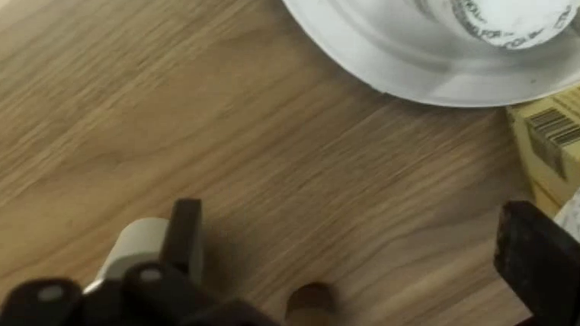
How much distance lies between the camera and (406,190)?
31.3cm

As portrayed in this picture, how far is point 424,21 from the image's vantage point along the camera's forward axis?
266 mm

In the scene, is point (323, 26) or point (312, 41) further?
point (312, 41)

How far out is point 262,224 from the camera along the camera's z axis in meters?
0.316

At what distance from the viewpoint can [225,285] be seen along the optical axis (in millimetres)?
333

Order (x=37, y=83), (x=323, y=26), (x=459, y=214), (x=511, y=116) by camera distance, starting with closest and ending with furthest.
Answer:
1. (x=323, y=26)
2. (x=37, y=83)
3. (x=511, y=116)
4. (x=459, y=214)

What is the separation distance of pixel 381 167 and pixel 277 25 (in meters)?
0.096

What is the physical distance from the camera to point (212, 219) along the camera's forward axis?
0.312 metres

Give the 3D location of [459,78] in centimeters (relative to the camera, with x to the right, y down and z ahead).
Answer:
(7.9, -4.0, 27.0)

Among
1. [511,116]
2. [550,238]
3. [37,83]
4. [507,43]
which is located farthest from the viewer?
[511,116]

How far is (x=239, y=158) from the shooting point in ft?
0.974

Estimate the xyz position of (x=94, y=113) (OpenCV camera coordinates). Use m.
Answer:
(-0.100, -0.025, 0.279)

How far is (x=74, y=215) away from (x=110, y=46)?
0.100 metres

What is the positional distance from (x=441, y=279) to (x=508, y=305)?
4.7cm

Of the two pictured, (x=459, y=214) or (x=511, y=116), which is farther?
(x=459, y=214)

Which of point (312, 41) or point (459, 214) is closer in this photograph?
point (312, 41)

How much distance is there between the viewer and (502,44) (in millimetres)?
189

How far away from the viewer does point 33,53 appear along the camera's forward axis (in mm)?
263

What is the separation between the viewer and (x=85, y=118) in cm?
28.0

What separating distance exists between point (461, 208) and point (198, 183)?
0.146 metres

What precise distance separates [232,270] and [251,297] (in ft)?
0.076

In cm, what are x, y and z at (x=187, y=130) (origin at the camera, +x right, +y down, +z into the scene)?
(-5.4, -1.7, 28.7)

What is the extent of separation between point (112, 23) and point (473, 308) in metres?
0.267
